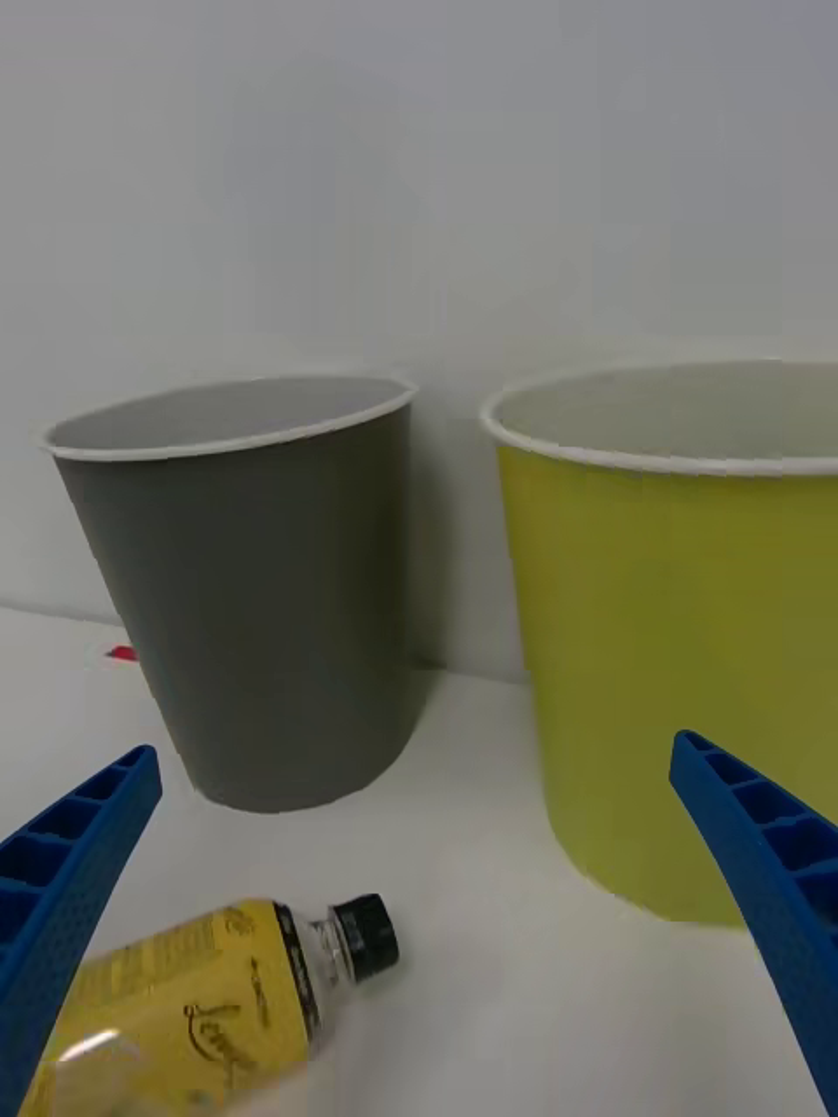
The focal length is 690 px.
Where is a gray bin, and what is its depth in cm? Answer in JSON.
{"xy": [261, 571], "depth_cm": 33.4}
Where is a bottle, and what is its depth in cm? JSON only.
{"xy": [205, 1014], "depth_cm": 24.3}
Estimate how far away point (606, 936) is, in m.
0.316
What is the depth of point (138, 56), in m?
0.430
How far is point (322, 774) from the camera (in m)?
0.404
